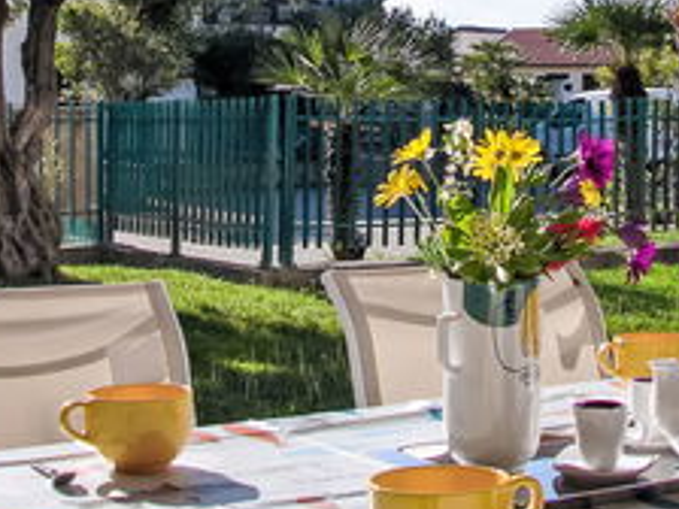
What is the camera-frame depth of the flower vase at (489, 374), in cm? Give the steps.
Edges: (489, 282), (489, 466)
Actual size parallel to the image plane ≈ 26.3 cm
Size in the image = 466 - 282 = 184 px
Focal length ≈ 1520 px
Depth = focal length × actual size / size in the image = 1520 × 26.3 / 184 = 217.3 cm
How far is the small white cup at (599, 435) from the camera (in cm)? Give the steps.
Edges: (599, 398), (599, 472)
Actual size parallel to the image plane ≈ 10.2 cm
Size in the image = 472 - 398 = 74 px
Depth = focal length × actual size / size in the image = 1520 × 10.2 / 74 = 209.5 cm
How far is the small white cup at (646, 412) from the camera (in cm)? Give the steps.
Edges: (636, 378), (648, 446)
Actual size parallel to the image plane ≈ 10.8 cm
Size in the image = √((648 - 636)² + (446 - 378)²) = 69 px
Depth = focal length × actual size / size in the image = 1520 × 10.8 / 69 = 237.9 cm
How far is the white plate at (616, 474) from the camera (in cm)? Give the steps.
Edges: (552, 461), (646, 473)
Actual size parallel to the image plane ≈ 12.9 cm
Size in the image = √((646 - 552)² + (473 - 461)²) = 95 px
Depth = focal length × actual size / size in the image = 1520 × 12.9 / 95 = 206.4 cm
